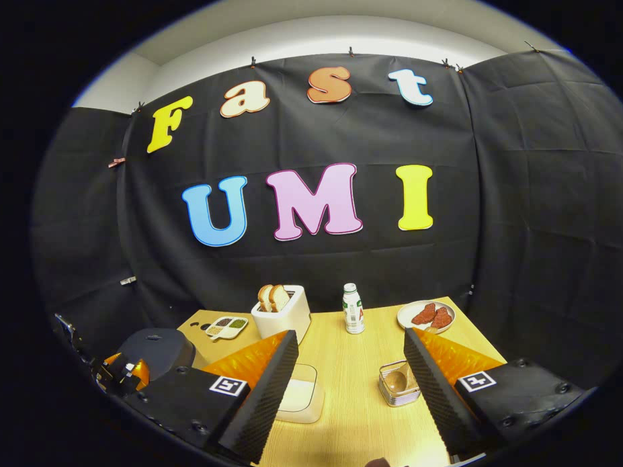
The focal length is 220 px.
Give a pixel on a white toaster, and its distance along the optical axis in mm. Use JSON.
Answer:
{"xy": [284, 316], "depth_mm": 582}

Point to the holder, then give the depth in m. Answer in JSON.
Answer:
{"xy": [399, 384], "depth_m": 0.307}

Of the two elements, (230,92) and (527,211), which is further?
(230,92)

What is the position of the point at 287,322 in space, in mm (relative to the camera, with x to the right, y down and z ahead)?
(-78, 293, 589)

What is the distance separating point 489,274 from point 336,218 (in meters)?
0.800

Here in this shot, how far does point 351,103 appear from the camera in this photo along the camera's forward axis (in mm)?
780

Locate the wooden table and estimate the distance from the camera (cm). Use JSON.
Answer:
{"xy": [353, 365], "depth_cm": 47.9}

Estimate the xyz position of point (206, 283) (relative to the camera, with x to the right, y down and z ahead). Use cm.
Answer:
(-51.6, 26.8, 93.7)

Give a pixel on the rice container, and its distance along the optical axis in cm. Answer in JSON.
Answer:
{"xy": [300, 396], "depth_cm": 36.6}

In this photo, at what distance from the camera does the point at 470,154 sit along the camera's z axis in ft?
2.493

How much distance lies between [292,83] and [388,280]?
3.674 feet

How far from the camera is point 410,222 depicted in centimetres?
83.0

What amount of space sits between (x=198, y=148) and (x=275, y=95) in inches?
17.50

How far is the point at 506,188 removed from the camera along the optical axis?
0.657 meters

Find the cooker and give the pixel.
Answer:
[155,349]

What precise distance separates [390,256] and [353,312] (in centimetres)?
35.9

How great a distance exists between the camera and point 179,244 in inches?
35.77

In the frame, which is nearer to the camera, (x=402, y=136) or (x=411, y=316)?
(x=411, y=316)

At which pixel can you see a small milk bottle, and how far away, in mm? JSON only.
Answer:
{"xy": [353, 309], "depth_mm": 609}

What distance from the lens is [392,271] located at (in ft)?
2.838

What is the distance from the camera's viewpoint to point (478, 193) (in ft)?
2.570

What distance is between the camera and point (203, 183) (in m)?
0.868
